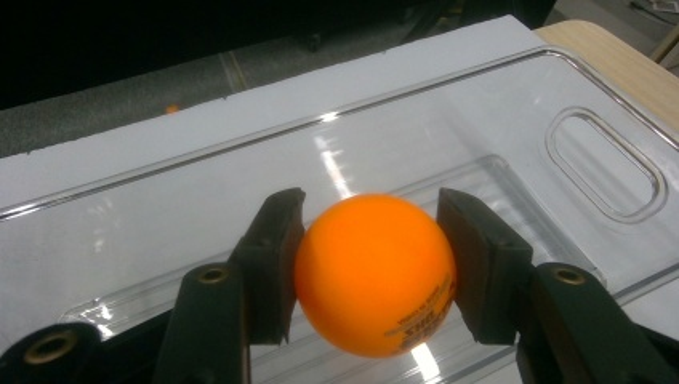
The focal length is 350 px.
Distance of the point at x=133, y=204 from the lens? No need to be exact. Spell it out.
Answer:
one hundred ninety-five millimetres
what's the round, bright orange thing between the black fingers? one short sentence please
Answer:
it's an orange ball that looks like a ping pong ball.
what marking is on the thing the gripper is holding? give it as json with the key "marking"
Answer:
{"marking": "dark printed text"}
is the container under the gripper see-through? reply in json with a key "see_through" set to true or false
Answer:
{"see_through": true}
